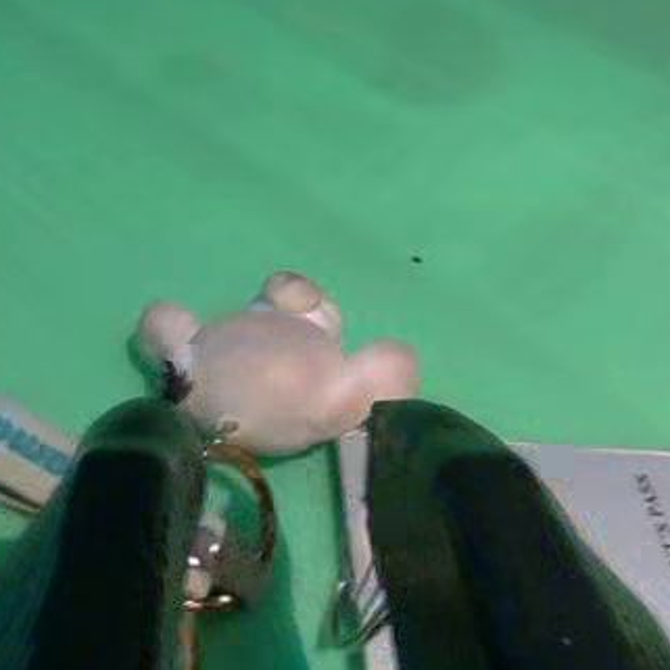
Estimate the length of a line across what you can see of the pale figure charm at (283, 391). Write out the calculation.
Real size ≈ 3.2 cm
Endpoints: (258, 294), (299, 454)
Apparent size = √((299 − 258)² + (454 − 294)²) = 165 px
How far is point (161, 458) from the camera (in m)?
0.08
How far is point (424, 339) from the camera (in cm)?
18.0
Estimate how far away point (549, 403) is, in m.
0.17
